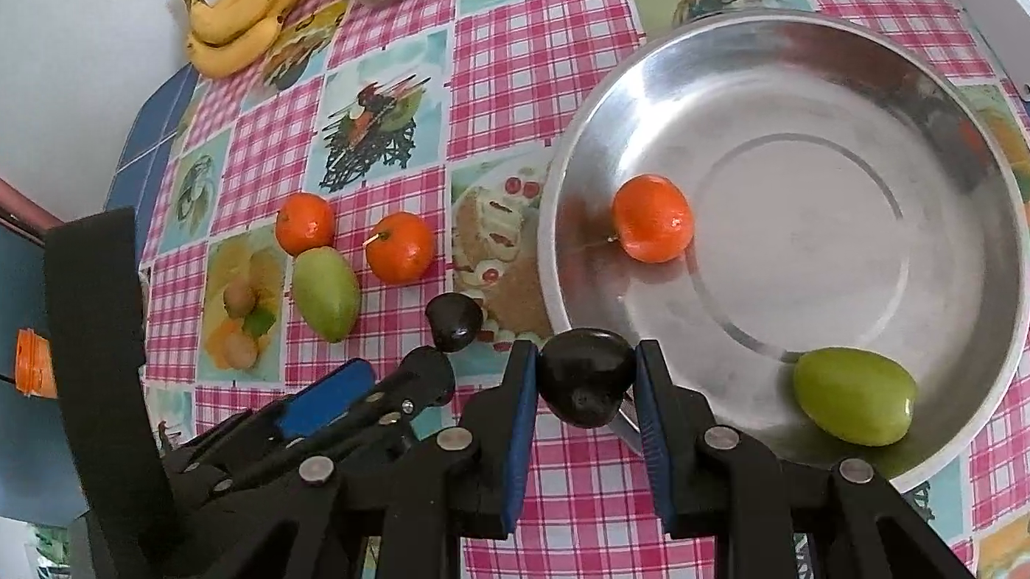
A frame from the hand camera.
[request] Give me the width of the orange at (650, 208), please. Give it in centimeters.
[reply] about 3.1 centimetres
[request] between the orange at (650, 208) and the green fruit at (855, 395) which is further from camera
[reply] the orange
[request] The steel bowl at (859, 212) — depth, in centimeters?
[reply] about 18.6 centimetres
